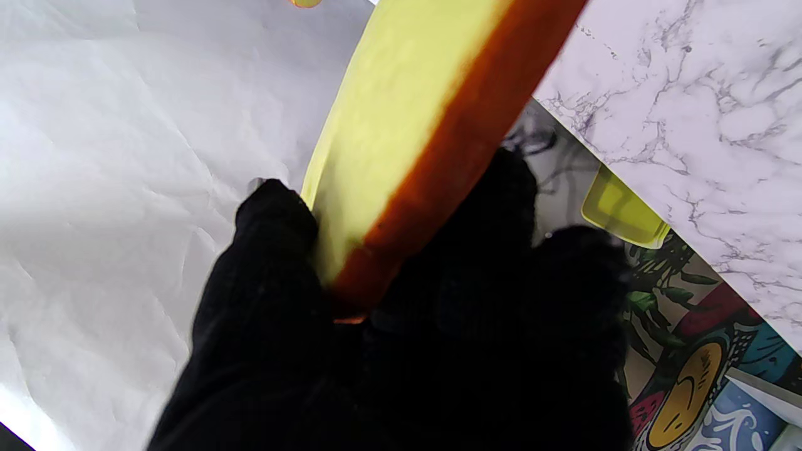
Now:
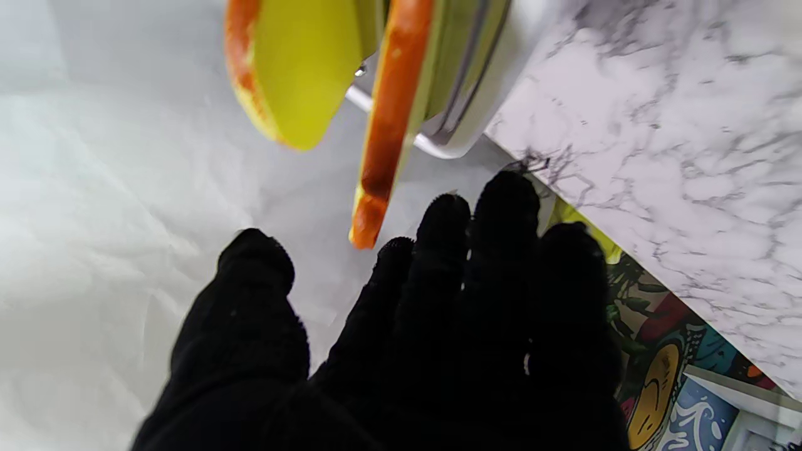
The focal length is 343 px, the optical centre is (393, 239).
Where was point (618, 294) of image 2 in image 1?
[658, 283]
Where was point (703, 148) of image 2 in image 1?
[738, 71]
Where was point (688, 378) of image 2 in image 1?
[730, 382]
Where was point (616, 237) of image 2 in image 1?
[650, 198]
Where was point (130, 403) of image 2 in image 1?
[166, 324]
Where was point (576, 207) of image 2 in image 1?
[608, 164]
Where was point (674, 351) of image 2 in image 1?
[717, 350]
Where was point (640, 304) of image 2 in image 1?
[682, 295]
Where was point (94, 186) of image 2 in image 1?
[152, 127]
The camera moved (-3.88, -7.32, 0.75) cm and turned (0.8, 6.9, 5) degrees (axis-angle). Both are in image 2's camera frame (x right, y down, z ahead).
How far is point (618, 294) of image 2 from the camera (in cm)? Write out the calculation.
In image 1: (658, 283)
Lens distortion: small
Without the rotation = (658, 283) rotated by (-0.8, -6.9, -5) degrees = (600, 264)
Parallax in y = 264 - 294 = -30 px
Pixels from centre = 264 - 239 = 25 px
Depth = (focal length · move down - pixels from centre · move ahead) / parallax = (343 · (-7.32) - 25 · 0.75) / (-30) = (-2510.76 - 18.75) / (-30) = -2529.51 / (-30) = 84.3 cm
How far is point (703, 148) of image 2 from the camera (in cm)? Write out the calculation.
In image 1: (738, 71)
Lens distortion: small
Without the rotation = (738, 71) rotated by (-0.8, -6.9, -5) degrees = (648, 69)
Parallax in y = 69 - 148 = -79 px
Pixels from centre = 69 - 239 = -170 px
Depth = (focal length · move down - pixels from centre · move ahead) / parallax = (343 · (-7.32) - (-170) · 0.75) / (-79) = (-2510.76 - (-127.5)) / (-79) = -2383.26 / (-79) = 30.2 cm
